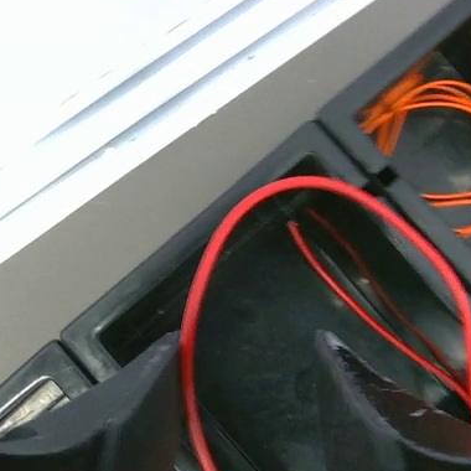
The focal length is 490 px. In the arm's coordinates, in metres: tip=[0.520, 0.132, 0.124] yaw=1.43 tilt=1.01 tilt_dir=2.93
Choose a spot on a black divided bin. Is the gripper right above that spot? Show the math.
Black divided bin: pixel (449, 151)
Going straight down, the gripper lands at: (229, 345)
Offset right in the picture ≈ 0.119 m
Offset up in the picture ≈ 0.104 m
Picture right, in the arm's axes = (cos(yaw), sin(yaw)) = (cos(1.43), sin(1.43)) = (0.140, 0.990)
Picture up, in the arm's axes = (-sin(yaw), cos(yaw)) = (-0.990, 0.140)
Move = offset right × picture right + offset up × picture up = 0.119 × (0.140, 0.990) + 0.104 × (-0.990, 0.140) = (-0.086, 0.132) m
Target = tip + move = (0.520, 0.132) + (-0.086, 0.132) = (0.434, 0.264) m
Distance to move = √((-0.086)² + 0.132²) = 0.158 m
Lined up (within 0.02 m)? 0.158 ≥ 0.02, so no
